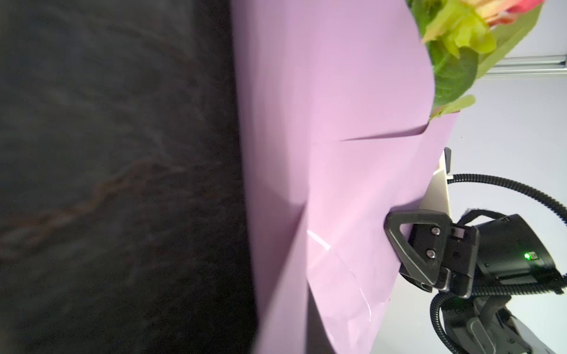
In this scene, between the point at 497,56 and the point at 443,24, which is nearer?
the point at 443,24

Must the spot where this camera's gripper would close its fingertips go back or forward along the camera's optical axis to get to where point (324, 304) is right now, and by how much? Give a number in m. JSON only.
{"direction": "forward", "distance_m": 0.025}

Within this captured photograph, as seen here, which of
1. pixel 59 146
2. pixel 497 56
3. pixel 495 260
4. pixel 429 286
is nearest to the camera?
pixel 59 146

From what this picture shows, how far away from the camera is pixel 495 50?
110 mm

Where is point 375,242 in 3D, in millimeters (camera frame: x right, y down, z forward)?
(69, 50, 155)

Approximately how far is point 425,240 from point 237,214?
20.0cm

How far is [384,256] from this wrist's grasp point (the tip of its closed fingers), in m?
0.12

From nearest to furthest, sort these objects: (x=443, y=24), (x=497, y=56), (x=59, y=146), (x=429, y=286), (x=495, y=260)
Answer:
(x=59, y=146), (x=443, y=24), (x=497, y=56), (x=429, y=286), (x=495, y=260)

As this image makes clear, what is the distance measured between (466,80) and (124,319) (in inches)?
6.71

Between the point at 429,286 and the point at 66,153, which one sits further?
the point at 429,286

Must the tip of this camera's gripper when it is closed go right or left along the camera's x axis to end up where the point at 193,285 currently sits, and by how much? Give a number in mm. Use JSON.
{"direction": "left", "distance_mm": 27}

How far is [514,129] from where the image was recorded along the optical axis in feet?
1.73

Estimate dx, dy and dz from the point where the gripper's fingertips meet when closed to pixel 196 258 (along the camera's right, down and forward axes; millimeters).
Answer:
(-25, -28, -37)

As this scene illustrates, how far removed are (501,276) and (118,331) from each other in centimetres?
34.2

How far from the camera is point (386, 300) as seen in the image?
0.632 ft

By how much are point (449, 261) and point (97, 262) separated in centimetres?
25.6

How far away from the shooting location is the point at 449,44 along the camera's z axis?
9.7cm

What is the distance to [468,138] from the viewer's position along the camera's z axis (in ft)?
1.87

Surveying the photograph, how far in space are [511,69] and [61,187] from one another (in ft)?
2.73

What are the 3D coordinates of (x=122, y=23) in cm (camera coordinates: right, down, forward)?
(-2.8, -2.4, 3.4)

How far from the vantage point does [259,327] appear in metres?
0.10

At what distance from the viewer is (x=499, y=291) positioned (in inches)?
8.88

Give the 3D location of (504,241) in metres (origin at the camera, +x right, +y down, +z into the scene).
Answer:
(0.237, 0.069, 0.217)

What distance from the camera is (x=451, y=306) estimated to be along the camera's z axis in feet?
0.83

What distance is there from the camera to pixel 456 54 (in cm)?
10.0

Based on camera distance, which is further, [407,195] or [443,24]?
[407,195]

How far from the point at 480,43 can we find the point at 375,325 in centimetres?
21.3
